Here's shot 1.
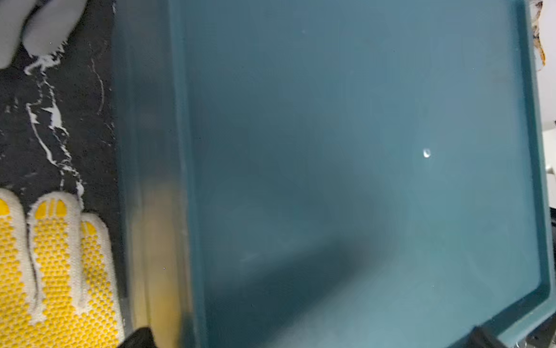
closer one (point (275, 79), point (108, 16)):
Point (275, 79).
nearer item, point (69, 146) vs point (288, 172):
Point (288, 172).
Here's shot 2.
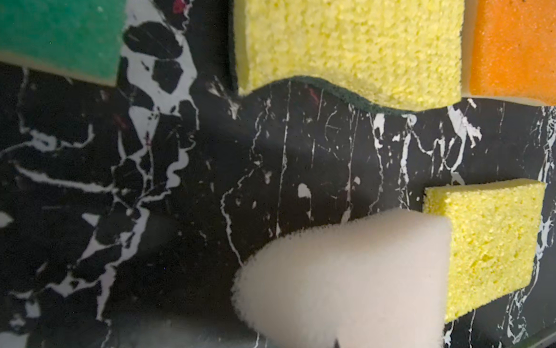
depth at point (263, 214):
14 centimeters.
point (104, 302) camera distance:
12 centimeters.
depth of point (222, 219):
13 centimeters.
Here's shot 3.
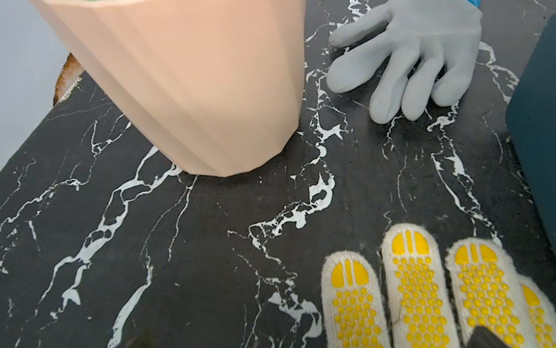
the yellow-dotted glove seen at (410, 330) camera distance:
14 centimeters.
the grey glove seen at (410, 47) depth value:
24 centimeters.
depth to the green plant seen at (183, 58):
14 centimeters.
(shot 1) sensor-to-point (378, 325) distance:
11 centimeters.
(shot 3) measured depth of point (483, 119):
21 centimeters.
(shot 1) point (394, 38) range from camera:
12 centimeters.
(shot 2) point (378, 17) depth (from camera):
12 centimeters.
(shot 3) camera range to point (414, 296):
15 centimeters.
